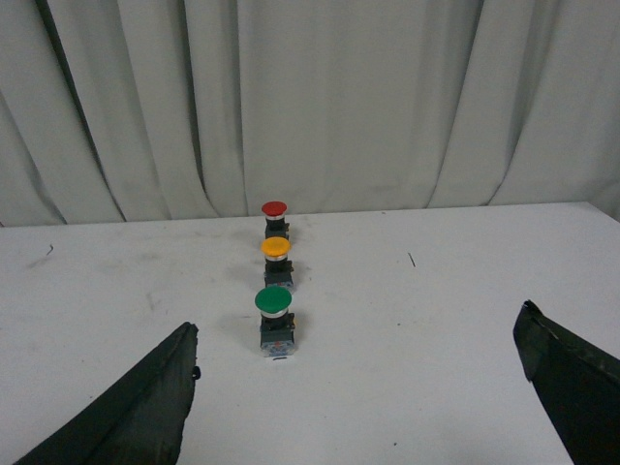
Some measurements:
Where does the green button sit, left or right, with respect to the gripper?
left
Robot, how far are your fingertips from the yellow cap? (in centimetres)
38.8 cm
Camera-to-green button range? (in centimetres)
39.5 cm
